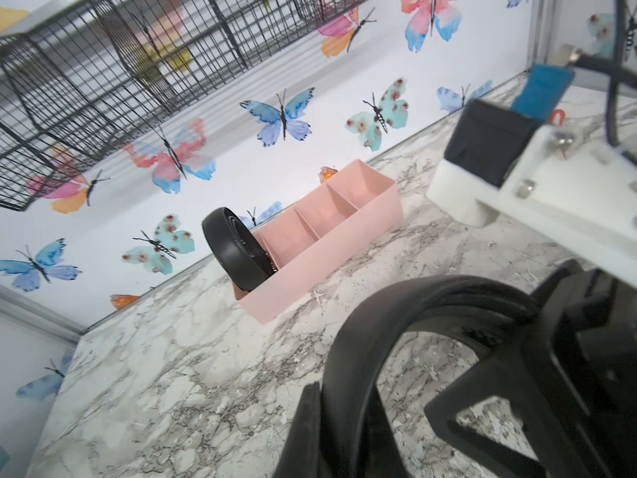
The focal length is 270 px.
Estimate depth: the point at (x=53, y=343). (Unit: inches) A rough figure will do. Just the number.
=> 23
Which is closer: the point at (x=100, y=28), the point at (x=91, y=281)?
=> point at (x=100, y=28)
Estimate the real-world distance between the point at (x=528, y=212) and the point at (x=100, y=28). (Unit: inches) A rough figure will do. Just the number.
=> 21
